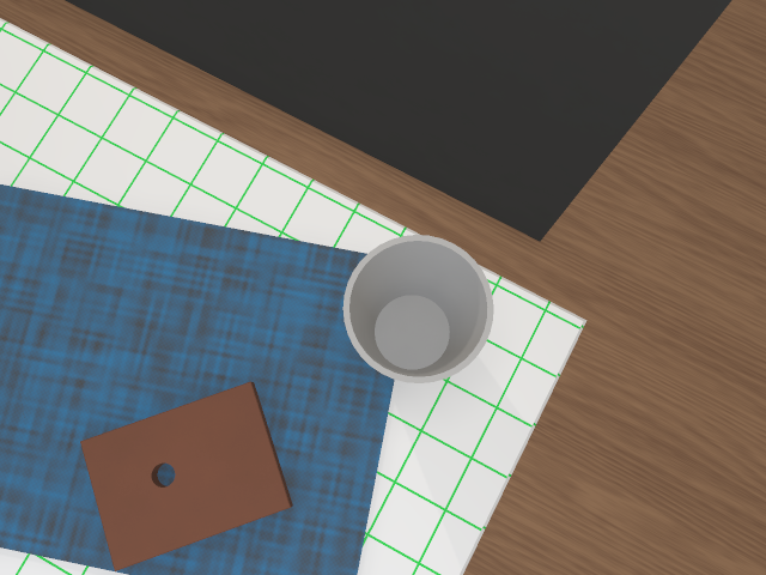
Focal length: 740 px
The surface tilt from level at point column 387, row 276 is 83 degrees.
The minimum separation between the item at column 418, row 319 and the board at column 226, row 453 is 70mm.
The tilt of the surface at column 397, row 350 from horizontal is 0 degrees.
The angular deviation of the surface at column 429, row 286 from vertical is 7 degrees.
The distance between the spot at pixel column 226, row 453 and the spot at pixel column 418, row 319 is 133mm.
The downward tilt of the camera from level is 79 degrees.
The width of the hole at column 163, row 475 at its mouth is 13mm.
